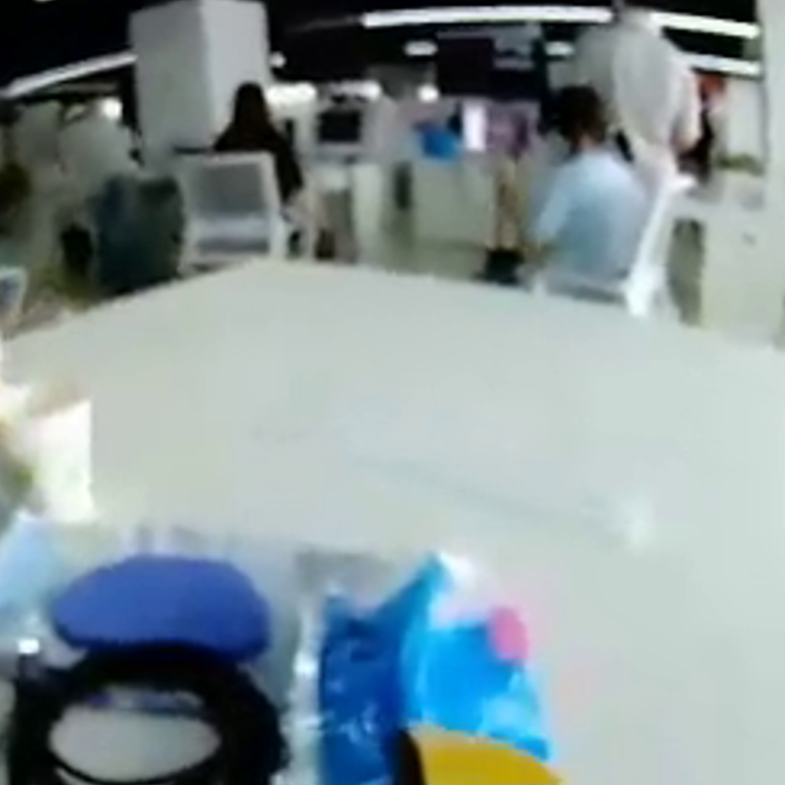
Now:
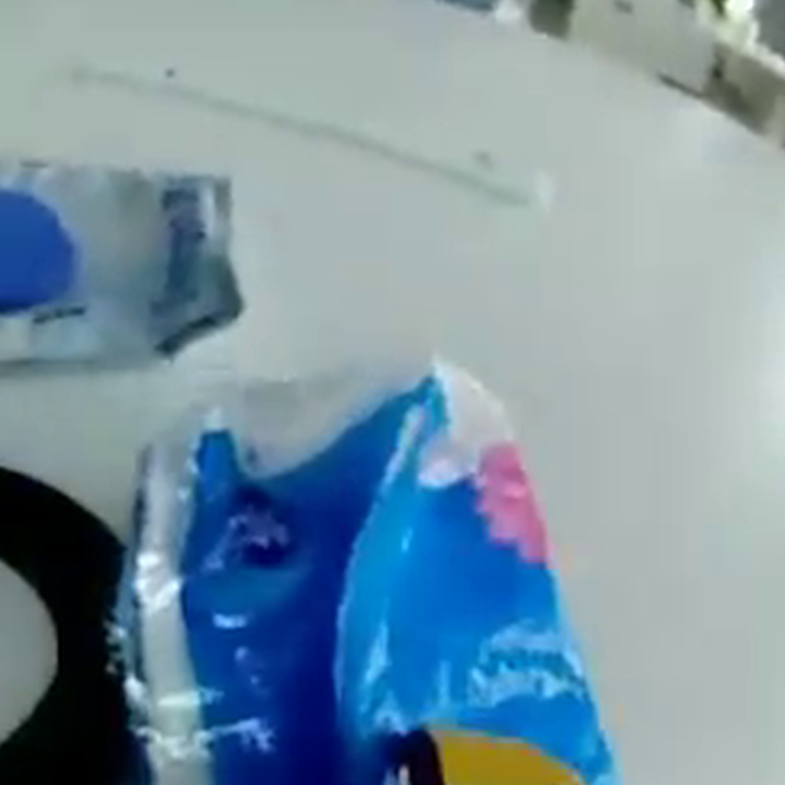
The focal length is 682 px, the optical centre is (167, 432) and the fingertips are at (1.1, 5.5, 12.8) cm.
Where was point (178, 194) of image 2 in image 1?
[347, 562]
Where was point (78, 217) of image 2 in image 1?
[268, 581]
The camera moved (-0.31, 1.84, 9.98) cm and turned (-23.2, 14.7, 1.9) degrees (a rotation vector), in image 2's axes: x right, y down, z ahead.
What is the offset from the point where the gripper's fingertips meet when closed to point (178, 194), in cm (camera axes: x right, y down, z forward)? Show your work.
Same point in image 1: (347, 562)
Lens distortion: too large to triangulate
Estimated depth ≈ 24.4 cm
Right of the camera ≈ 0.4 cm
Down from the camera ≈ -8.9 cm
From the fingertips = (right, down, depth) − fingertips = (0.4, -8.9, 24.4) − (1.1, 5.5, 12.8) = (-0.7, -14.4, 11.6) cm
If I closed now, would that point be between the fingertips? no
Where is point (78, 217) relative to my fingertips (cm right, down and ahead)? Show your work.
Same point in image 1: (268, 581)
Lens distortion: too large to triangulate
Estimated depth ≈ 24.2 cm
Right of the camera ≈ -3.3 cm
Down from the camera ≈ -8.0 cm
From the fingertips = (right, down, depth) − fingertips = (-3.3, -8.0, 24.2) − (1.1, 5.5, 12.8) = (-4.4, -13.5, 11.4) cm
If I closed now, would that point be between the fingertips? no
